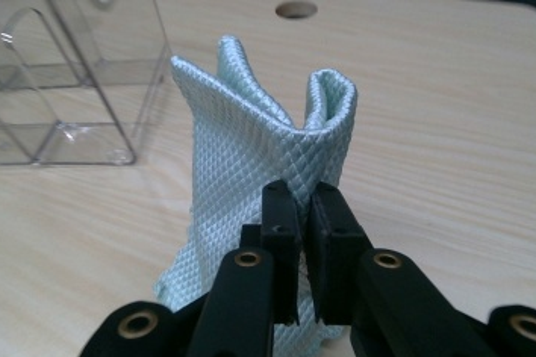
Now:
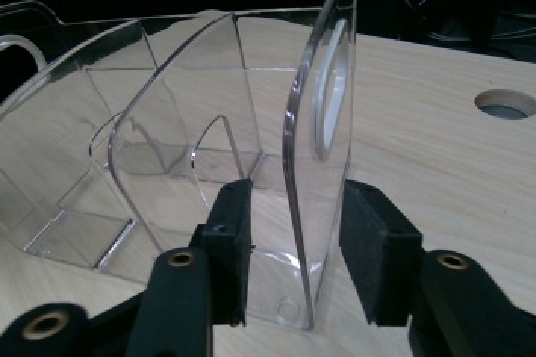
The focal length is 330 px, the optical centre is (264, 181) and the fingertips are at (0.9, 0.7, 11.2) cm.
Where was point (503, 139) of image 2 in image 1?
[289, 33]
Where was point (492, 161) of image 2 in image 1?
[280, 47]
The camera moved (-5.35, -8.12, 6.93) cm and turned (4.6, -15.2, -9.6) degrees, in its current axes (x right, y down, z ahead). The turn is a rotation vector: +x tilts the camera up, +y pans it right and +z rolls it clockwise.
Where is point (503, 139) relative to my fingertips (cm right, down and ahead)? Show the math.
Match in image 1: (289, 33)
Lens distortion: small
Corrected for the turn = (289, 33) rotated by (-4.6, 15.2, 9.6) degrees = (402, 69)
Parallax in x = 402 - 503 = -101 px
Pixels from centre = 402 - 264 = 138 px
Depth = (focal length * move right - pixels from centre * move ahead) / parallax = (330 * (-5.35) - 138 * 6.93) / (-101) = (-1765.5 - 956.34) / (-101) = -2721.84 / (-101) = 26.9 cm
Right of the camera = (x - centre x) * depth / focal length = (503 - 264) * 26.9 / 330 = 19.5 cm
Down from the camera = (y - centre y) * depth / focal length = (139 - 181) * 26.9 / 330 = -3.4 cm
From the fingertips = (right, down, depth) - fingertips = (19.5, -3.4, 26.9) - (0.9, 0.7, 11.2) = (18.6, -4.1, 15.7) cm
Between the fingers? no
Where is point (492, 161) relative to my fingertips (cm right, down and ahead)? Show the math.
Match in image 1: (280, 47)
Lens distortion: small
Corrected for the turn = (280, 47) rotated by (-4.6, 15.2, 9.6) degrees = (390, 82)
Parallax in x = 390 - 492 = -102 px
Pixels from centre = 390 - 264 = 126 px
Depth = (focal length * move right - pixels from centre * move ahead) / parallax = (330 * (-5.35) - 126 * 6.93) / (-102) = (-1765.5 - 873.18) / (-102) = -2638.68 / (-102) = 25.9 cm
Right of the camera: about 18.1 cm
Down from the camera: about -1.6 cm
From the fingertips = (right, down, depth) - fingertips = (18.1, -1.6, 25.9) - (0.9, 0.7, 11.2) = (17.2, -2.3, 14.7) cm
Between the fingers? no
